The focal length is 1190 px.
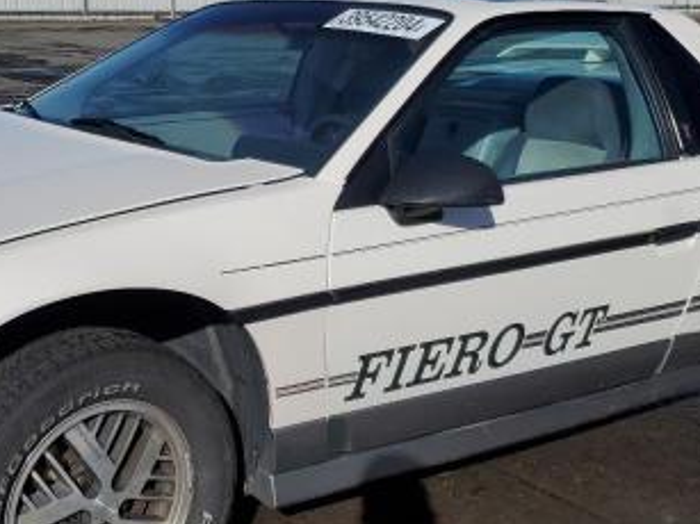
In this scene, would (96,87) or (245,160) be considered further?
(96,87)

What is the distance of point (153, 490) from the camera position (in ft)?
9.58

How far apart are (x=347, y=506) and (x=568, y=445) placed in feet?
3.40

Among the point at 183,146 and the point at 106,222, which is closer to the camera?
the point at 106,222

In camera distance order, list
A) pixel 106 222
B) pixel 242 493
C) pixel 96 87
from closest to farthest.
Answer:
pixel 106 222 → pixel 242 493 → pixel 96 87

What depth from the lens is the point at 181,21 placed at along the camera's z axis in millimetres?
4354

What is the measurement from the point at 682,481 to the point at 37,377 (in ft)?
8.07

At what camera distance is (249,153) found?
3.29 metres

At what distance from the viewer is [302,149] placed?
10.6 feet

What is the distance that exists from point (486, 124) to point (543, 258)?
0.62m

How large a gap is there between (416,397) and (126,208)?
0.99 metres

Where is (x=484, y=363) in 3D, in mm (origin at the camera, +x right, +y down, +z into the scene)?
(377, 287, 3399)

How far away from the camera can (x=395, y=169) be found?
3.14 meters

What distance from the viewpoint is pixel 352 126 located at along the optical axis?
319 cm

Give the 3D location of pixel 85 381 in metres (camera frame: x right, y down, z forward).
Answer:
(-0.60, 0.27, 2.63)

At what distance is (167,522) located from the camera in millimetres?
2929

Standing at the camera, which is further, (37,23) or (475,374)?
(37,23)

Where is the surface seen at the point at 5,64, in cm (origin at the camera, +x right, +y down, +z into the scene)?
(-521, -299, 1757)

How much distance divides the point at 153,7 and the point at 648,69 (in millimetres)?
25970

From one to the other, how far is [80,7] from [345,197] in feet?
85.5

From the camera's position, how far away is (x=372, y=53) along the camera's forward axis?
346 centimetres

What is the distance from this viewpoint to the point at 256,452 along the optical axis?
10.1 ft

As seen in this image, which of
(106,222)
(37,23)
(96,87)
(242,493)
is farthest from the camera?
(37,23)
